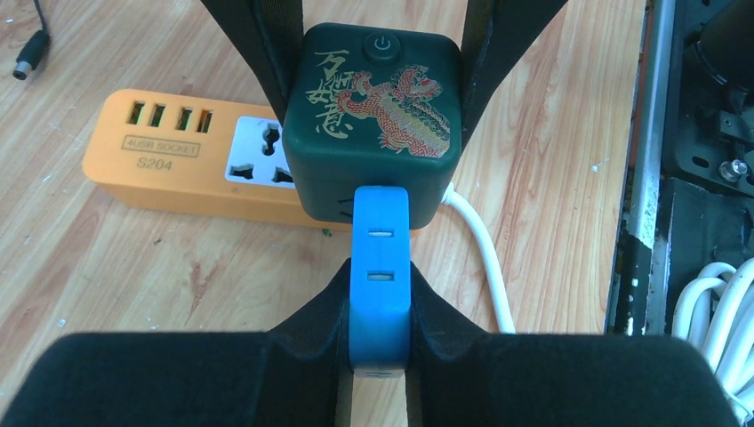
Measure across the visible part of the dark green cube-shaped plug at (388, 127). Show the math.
Physical span ≈ 5.3 cm
Edges: (286, 117), (459, 135)
Span in the image = √((459 − 286)² + (135 − 117)²) = 174 px
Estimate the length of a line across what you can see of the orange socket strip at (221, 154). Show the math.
Physical span ≈ 5.5 cm
Edges: (213, 215), (228, 102)
Span in the image = √((228 − 213)² + (215 − 102)²) = 114 px
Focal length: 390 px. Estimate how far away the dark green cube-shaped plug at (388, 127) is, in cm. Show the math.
Depth = focal length × physical span ÷ span in the image = 390 × 5.3 ÷ 174 = 11.9 cm
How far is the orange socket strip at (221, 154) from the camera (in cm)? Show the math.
Depth = focal length × physical span ÷ span in the image = 390 × 5.5 ÷ 114 = 18.8 cm
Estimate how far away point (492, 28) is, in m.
0.096
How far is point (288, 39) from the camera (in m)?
0.121
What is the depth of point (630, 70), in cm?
26.3
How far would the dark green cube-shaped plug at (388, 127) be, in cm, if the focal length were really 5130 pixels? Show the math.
Depth = focal length × physical span ÷ span in the image = 5130 × 5.3 ÷ 174 = 156.3 cm
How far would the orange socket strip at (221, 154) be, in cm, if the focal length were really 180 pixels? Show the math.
Depth = focal length × physical span ÷ span in the image = 180 × 5.5 ÷ 114 = 8.7 cm
